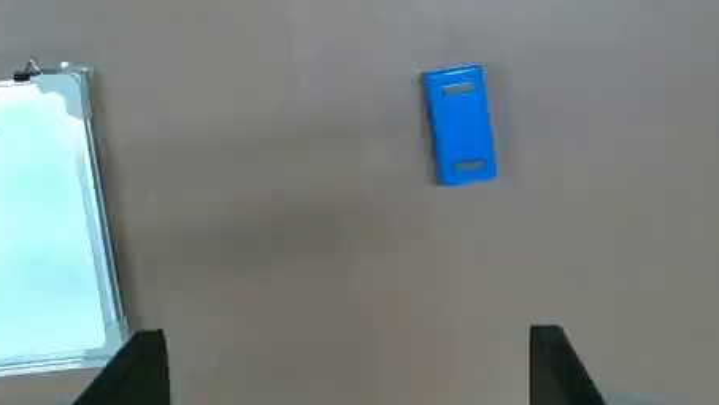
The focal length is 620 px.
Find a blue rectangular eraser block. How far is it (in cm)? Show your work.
Position in the image: (454, 89)
Edges: (452, 69), (467, 184)
Size in the image = sqrt((467 - 452)**2 + (184 - 69)**2) = 116 px
Actual size ~ 10.9 cm
Depth = focal length * actual size / size in the image = 620 * 10.9 / 116 = 58.3 cm
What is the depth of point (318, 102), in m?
0.597
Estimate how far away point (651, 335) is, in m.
0.624
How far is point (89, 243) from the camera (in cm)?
60.5
